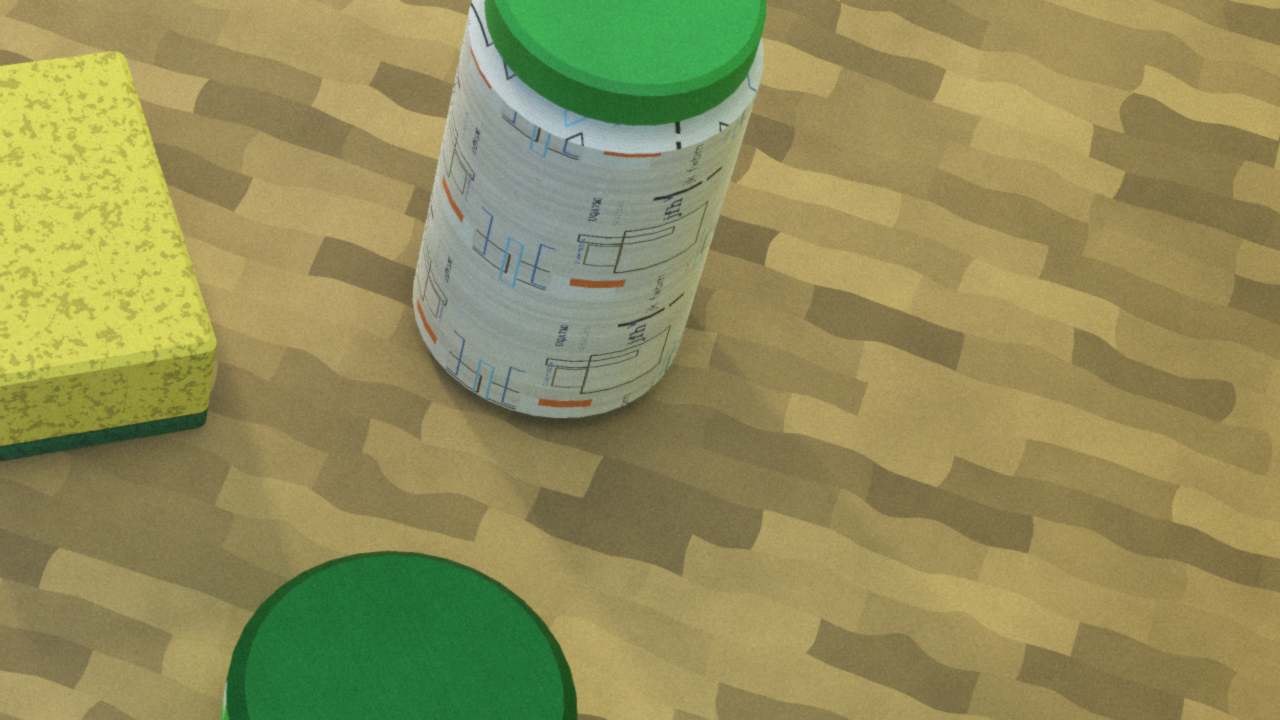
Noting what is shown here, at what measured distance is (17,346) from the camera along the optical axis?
0.907m

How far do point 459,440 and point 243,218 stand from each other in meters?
0.091

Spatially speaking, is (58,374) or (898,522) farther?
(898,522)

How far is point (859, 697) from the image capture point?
0.933 m

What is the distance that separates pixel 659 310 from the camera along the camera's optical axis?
937mm

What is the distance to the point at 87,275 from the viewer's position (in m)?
0.924

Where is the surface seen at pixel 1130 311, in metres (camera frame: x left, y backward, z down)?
(-0.139, -1.026, -0.014)

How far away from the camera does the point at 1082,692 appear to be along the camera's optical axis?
3.103ft

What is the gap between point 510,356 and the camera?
94.3 centimetres

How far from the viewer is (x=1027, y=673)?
37.26 inches

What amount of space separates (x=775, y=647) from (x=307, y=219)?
0.178m

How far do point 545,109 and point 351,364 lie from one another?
12.4 centimetres

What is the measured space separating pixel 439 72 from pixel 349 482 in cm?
14.6

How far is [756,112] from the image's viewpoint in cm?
104.6

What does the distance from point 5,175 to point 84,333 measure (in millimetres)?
54

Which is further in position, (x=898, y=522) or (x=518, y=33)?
(x=898, y=522)

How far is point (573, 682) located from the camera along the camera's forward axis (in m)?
0.883

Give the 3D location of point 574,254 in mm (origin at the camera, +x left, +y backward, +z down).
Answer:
(16, -905, -26)

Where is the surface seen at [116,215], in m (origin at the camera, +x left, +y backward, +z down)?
(0.135, -0.937, -0.037)

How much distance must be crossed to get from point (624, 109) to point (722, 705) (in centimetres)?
16.1
